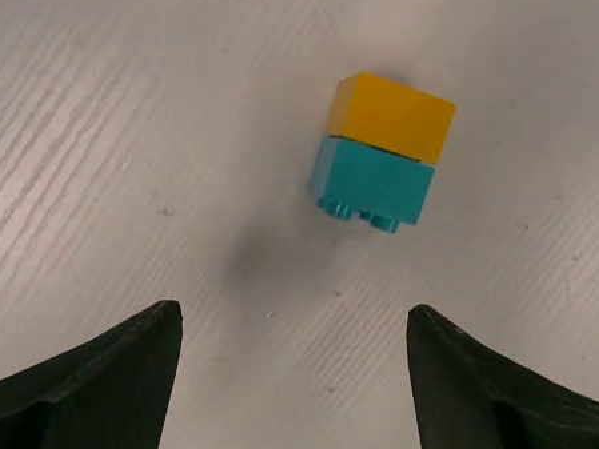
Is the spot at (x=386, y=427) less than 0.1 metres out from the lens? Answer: No.
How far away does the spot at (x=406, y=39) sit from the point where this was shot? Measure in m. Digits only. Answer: 0.183
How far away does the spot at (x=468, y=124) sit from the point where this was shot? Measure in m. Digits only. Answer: 0.190
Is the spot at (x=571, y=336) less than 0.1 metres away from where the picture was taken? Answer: No.
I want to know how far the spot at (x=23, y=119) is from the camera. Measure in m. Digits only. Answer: 0.172
